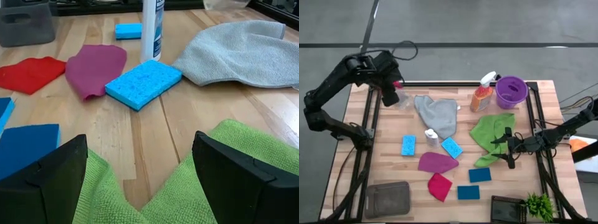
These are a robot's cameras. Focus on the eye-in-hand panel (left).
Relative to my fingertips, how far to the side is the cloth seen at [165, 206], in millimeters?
Roughly 23 mm to the right for the cloth seen at [165, 206].

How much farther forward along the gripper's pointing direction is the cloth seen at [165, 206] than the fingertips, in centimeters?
About 2.6 cm along the axis.

